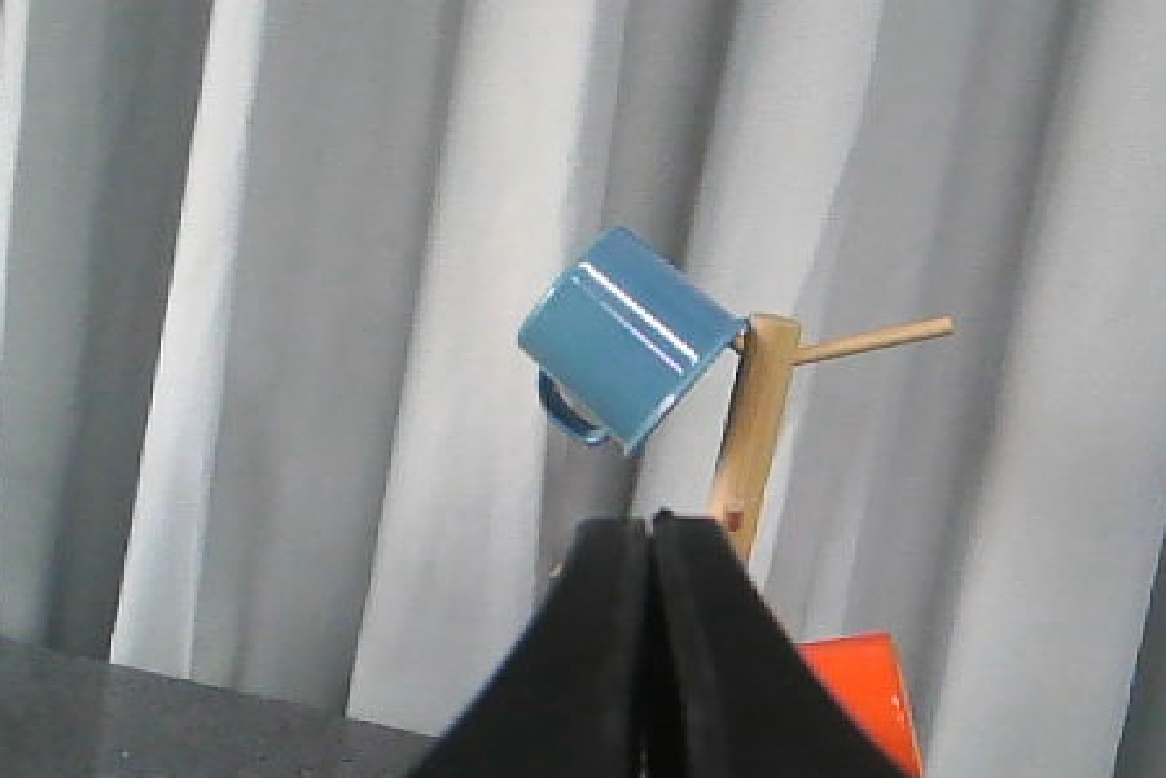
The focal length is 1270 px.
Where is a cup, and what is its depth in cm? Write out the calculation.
Location: (620, 333)
Opposite edges: (552, 285), (680, 398)
Apparent span = √((680 − 552)² + (398 − 285)²) = 171 px
Real span ≈ 6.8 cm
Depth = focal length × real span ÷ apparent span = 1270 × 6.8 ÷ 171 = 50.5 cm
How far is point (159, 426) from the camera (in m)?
0.68
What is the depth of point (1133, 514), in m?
0.63
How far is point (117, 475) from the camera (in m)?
0.72
